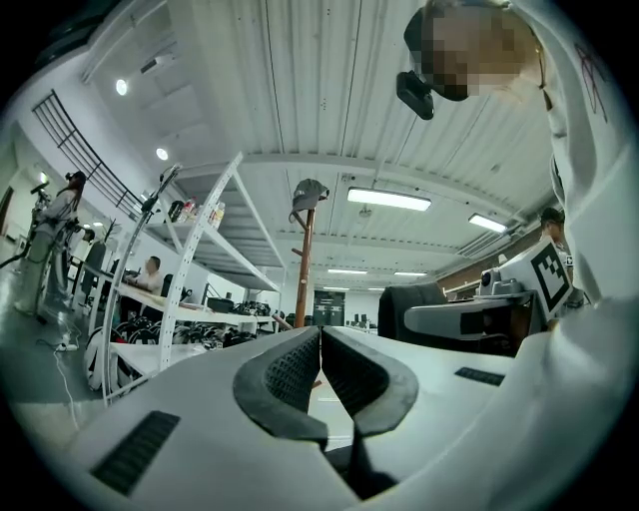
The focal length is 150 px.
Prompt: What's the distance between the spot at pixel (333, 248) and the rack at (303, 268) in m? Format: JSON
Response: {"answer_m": 3.34}

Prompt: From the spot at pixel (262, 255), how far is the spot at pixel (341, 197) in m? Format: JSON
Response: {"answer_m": 1.54}

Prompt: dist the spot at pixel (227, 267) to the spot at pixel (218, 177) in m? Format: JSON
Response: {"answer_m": 0.85}

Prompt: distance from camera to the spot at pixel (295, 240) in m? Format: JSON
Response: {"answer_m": 3.43}

